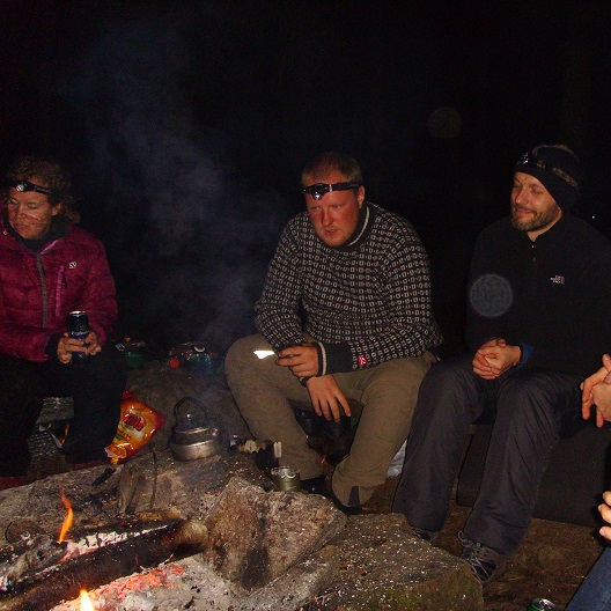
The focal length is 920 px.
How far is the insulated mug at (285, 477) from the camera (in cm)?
238.0
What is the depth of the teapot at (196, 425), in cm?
270.0
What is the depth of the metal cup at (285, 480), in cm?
238.0
